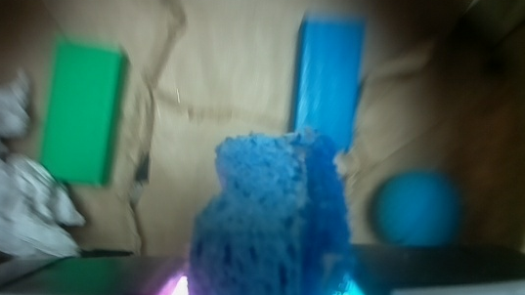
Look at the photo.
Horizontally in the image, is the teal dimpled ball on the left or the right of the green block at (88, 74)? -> Right.
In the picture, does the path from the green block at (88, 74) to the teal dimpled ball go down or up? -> Down.
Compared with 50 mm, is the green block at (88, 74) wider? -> Nope.
